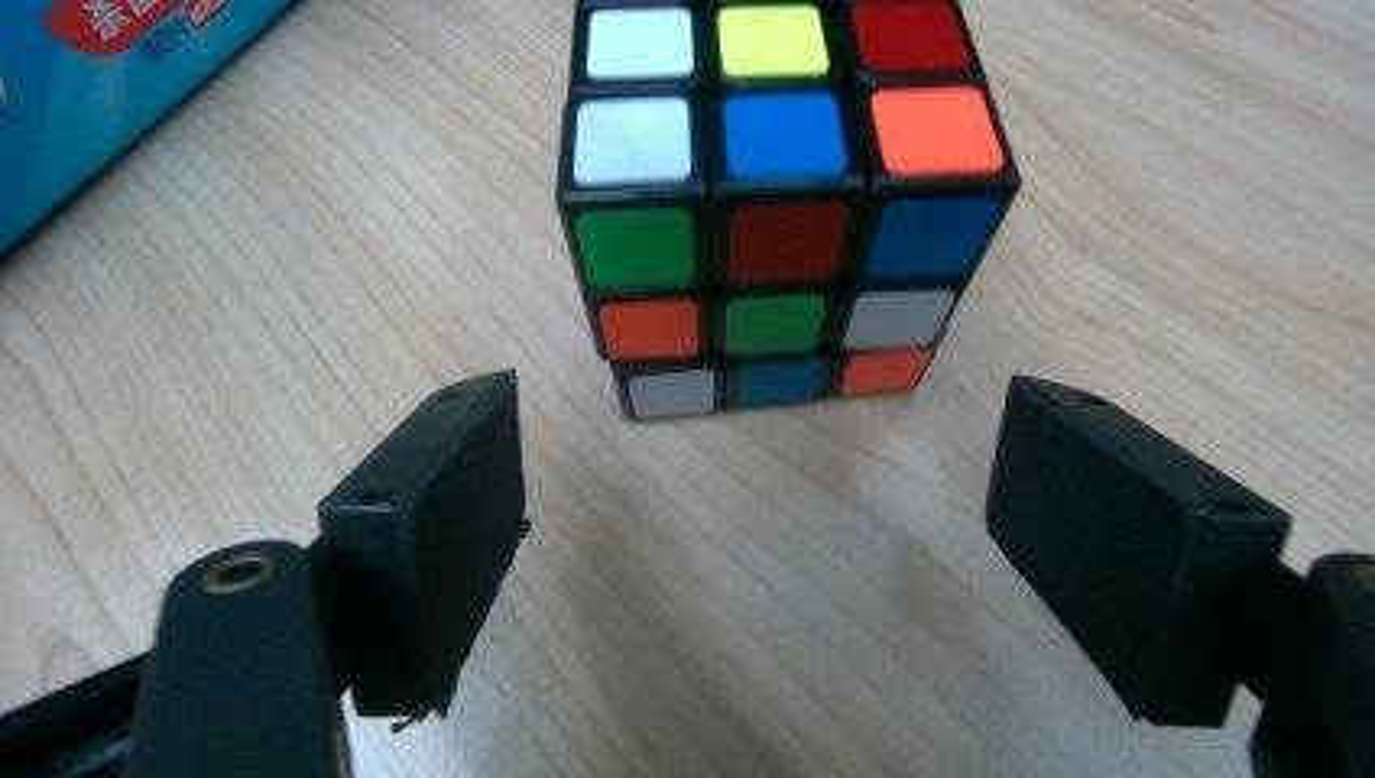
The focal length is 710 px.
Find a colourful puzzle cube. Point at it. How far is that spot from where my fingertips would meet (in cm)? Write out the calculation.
Where the fingertips would meet: pixel (742, 429), depth ≈ 11.2 cm
Colourful puzzle cube: pixel (789, 170), depth ≈ 8.5 cm
Ahead = object depth - fingertip depth = 8.5 - 11.2 = -2.7 cm
Right of the fingertips ≈ 0.4 cm
Down from the fingertips ≈ -3.3 cm
Total distance = √(ahead² + right² + down²) = √((-2.7)² + 0.4² + (-3.3)²) = 4.3 cm
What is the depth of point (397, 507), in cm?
6.2
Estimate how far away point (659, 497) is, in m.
0.125
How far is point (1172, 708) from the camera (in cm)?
6.7
